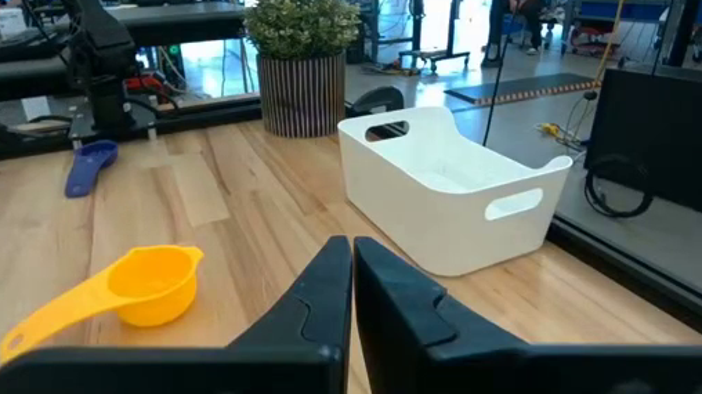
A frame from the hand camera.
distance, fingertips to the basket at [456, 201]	9.8 inches.
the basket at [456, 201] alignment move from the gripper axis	3.8 inches to the right, then 3.1 inches down.
